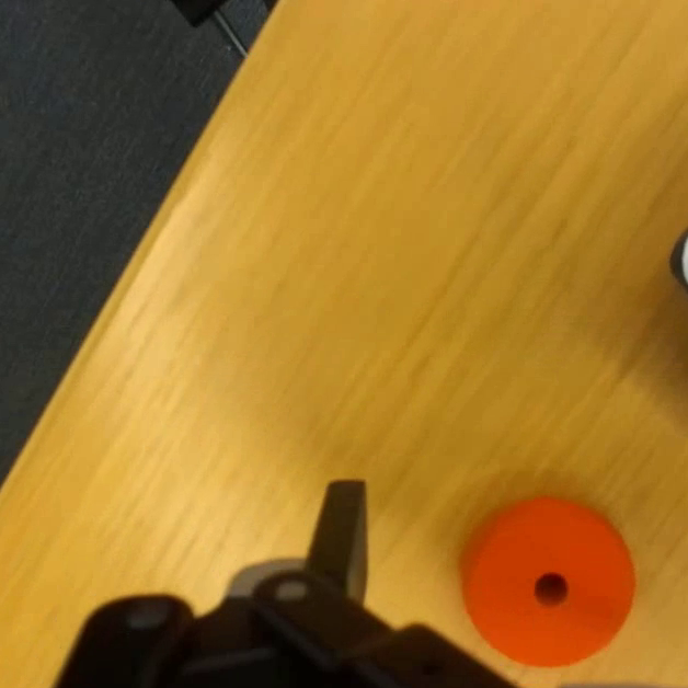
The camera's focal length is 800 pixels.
Input: which way must the orange disc travel sideways to end up centred in the photo?
Output: left
Input: In this gripper camera view, is the orange disc narrow enough to fit between fingers that open to 5.5 centimetres?
Output: Yes
